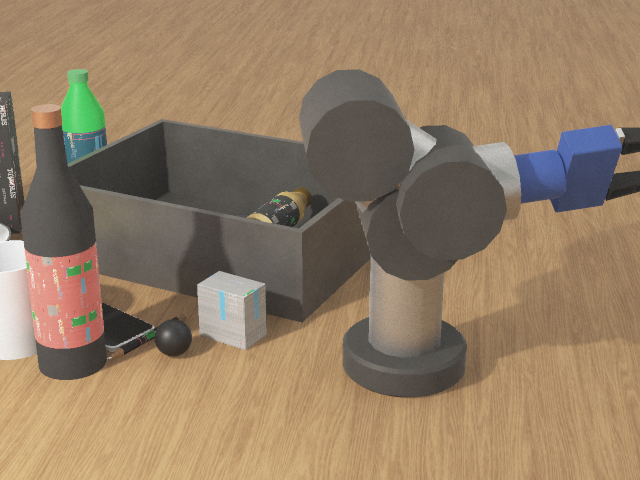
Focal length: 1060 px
**Question:** Compute the depth of the box near column 232, row 310 in camera coordinates.
**Answer:** 1.22 m

**Question:** Find the distance between the ball near column 173, row 337 and the bottle near column 61, row 259.
**Answer:** 0.16 m

**Question:** How far are the box near column 232, row 310 and the pencil near column 141, row 340 from each other?
**Answer:** 0.12 m

**Question:** What distance separates the spot at column 555, row 425 from the camera?
**Answer:** 1.10 m

